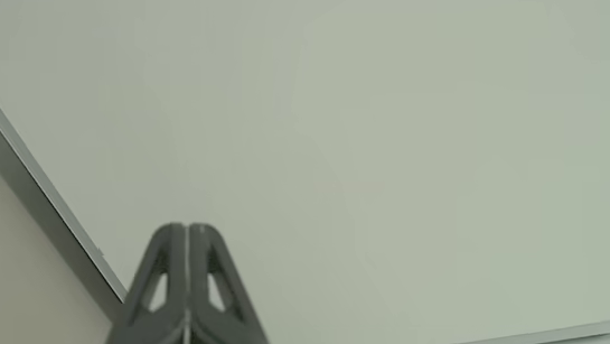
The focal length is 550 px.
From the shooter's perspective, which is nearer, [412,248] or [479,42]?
[479,42]

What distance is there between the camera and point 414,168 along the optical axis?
2.178 ft

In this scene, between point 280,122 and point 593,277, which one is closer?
point 280,122

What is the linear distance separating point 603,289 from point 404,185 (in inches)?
12.13

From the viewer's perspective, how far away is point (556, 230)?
717 millimetres

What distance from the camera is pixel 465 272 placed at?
0.764 m

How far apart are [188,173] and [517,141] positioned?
0.360 metres

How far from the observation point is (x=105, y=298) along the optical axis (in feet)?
2.807

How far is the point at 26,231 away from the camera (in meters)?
0.703

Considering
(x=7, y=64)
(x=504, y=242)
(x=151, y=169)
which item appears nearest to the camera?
(x=7, y=64)

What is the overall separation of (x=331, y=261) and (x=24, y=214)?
0.433 metres

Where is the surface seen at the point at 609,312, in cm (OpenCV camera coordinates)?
(39.2, 18.6, 80.5)

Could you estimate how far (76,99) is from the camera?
59.5 centimetres

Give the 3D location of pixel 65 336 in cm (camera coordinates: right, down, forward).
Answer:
(-33.9, 23.7, 72.2)

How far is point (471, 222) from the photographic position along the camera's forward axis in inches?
28.05

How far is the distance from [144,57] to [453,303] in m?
0.526

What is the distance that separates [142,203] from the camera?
684 mm

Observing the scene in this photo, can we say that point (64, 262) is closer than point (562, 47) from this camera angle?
No

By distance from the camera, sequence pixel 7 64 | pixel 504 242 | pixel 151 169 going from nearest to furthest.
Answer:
1. pixel 7 64
2. pixel 151 169
3. pixel 504 242

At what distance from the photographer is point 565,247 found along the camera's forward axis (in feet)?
2.411

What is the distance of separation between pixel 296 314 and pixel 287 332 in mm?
44

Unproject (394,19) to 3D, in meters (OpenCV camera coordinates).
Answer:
(0.081, -0.144, 0.562)

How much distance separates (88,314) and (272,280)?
29.8 cm
